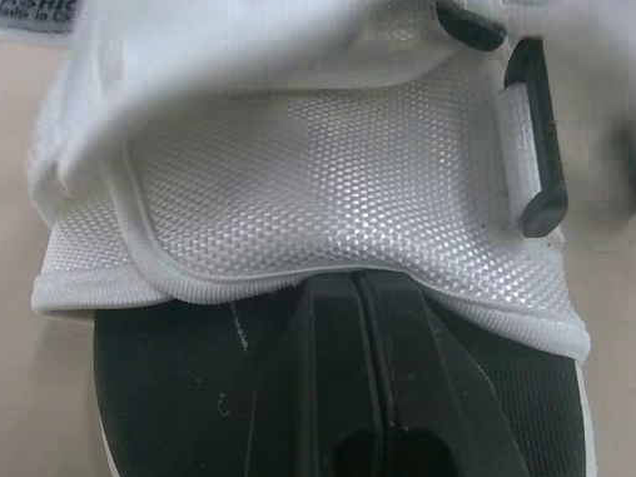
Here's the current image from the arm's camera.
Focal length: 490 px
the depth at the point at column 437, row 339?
6.7 centimeters.
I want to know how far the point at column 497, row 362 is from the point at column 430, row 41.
6.1 centimeters.
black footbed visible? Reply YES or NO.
YES.
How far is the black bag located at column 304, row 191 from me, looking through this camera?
Not in view.
